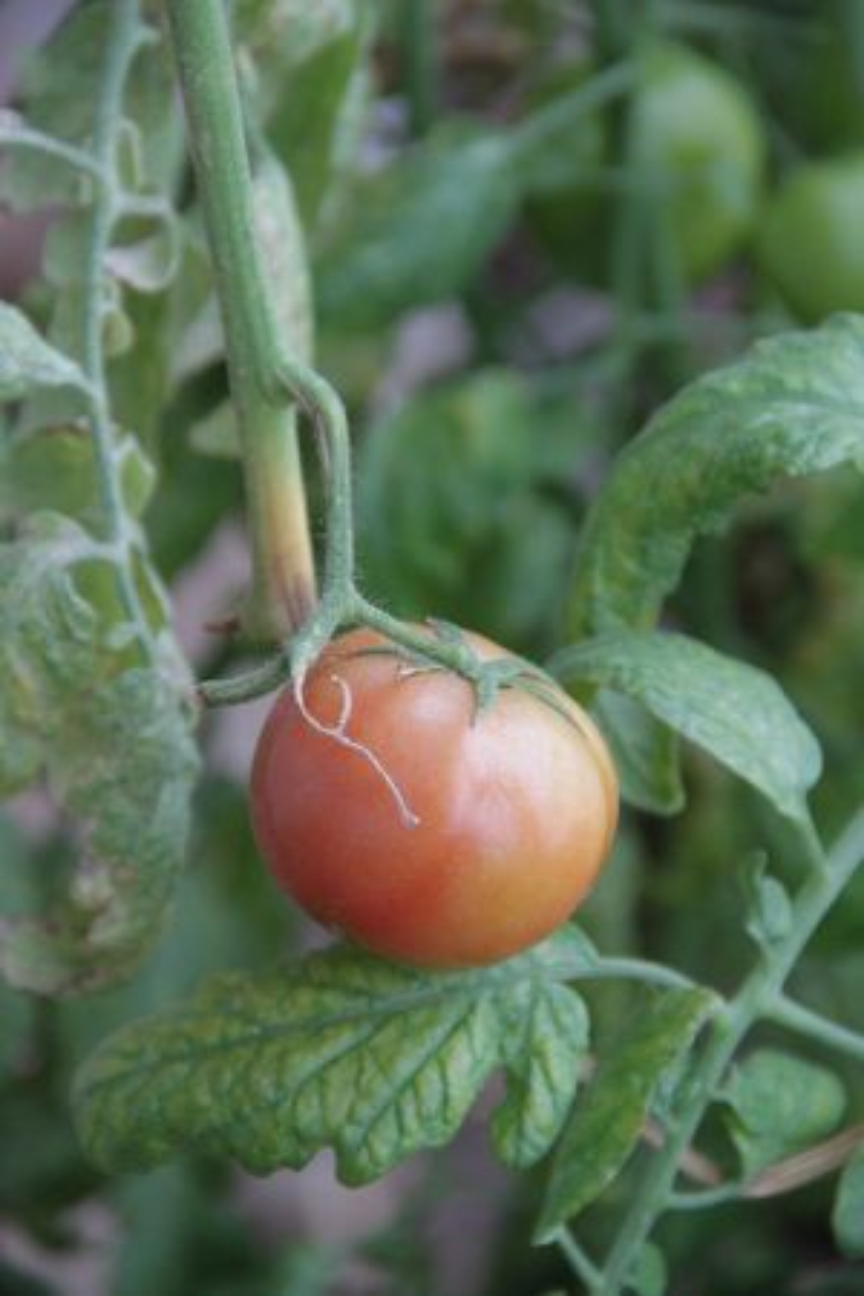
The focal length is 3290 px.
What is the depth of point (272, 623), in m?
0.56
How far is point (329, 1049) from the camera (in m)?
0.56
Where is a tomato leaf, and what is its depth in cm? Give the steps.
Pixel: (335, 1064)
Endpoints: (76, 1098), (583, 1029)
Size in the image = sqrt((583 - 76)^2 + (1098 - 1029)^2) = 512 px
Physical size: about 8.8 cm
Depth = focal length * physical size / size in the image = 3290 * 8.8 / 512 = 56.5 cm
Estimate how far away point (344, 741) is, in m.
0.52
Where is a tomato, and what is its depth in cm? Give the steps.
Pixel: (453, 793)
Endpoints: (257, 756), (603, 859)
Size in the image = sqrt((603 - 257)^2 + (859 - 756)^2) = 361 px
Physical size: about 5.7 cm
Depth = focal length * physical size / size in the image = 3290 * 5.7 / 361 = 51.9 cm
